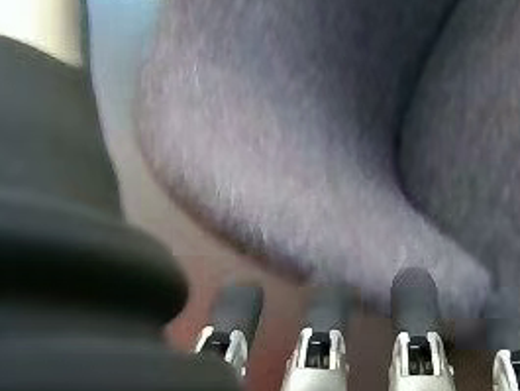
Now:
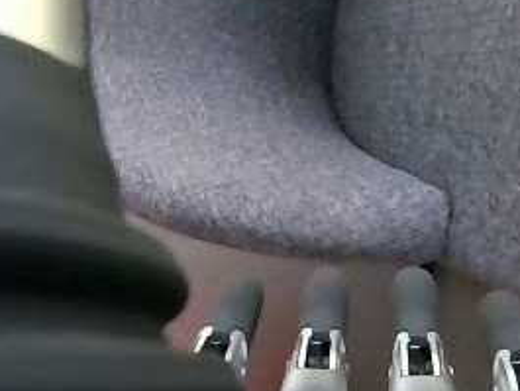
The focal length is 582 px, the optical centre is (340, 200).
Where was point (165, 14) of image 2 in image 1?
[263, 35]
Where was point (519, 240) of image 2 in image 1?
out of view
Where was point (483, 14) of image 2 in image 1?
out of view
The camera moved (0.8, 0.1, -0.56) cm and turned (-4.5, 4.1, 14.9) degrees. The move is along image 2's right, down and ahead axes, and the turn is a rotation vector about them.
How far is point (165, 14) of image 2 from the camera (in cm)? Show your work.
In image 1: (263, 35)
Lens distortion: small
With the camera's turn undone = (263, 35) rotated by (4.5, -4.1, -14.9) degrees = (170, 14)
Shift in x = 170 − 165 = 5 px, too small to triangulate
Estimated depth ≈ 75.2 cm
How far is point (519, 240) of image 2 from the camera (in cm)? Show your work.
In image 1: out of view, so can't triangulate
Estimated depth ≈ 48.1 cm
